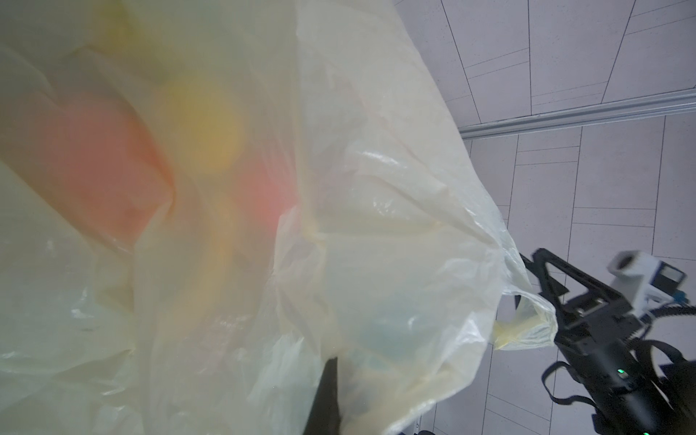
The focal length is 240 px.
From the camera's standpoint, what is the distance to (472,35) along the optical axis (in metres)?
0.495

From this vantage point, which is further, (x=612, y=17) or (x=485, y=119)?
(x=485, y=119)

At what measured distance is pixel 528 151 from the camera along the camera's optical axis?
0.736 meters

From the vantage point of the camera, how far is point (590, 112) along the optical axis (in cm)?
62.6

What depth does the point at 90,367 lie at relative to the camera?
0.481 ft

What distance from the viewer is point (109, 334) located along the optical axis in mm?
153

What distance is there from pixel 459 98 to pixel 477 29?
0.611 feet

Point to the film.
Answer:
(376, 189)

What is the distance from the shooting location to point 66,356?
13.9 centimetres

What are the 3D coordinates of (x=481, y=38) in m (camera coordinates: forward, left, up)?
(0.499, -0.293, 0.366)

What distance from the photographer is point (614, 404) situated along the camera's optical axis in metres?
0.270

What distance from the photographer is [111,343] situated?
154 mm

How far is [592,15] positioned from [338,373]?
69.9cm

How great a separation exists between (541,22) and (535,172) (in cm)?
39.1

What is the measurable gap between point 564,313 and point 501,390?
0.593m

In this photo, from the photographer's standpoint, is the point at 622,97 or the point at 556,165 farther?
the point at 556,165

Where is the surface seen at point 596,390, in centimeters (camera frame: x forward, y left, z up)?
(28.2, -30.1, -17.7)

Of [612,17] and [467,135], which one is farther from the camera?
[467,135]
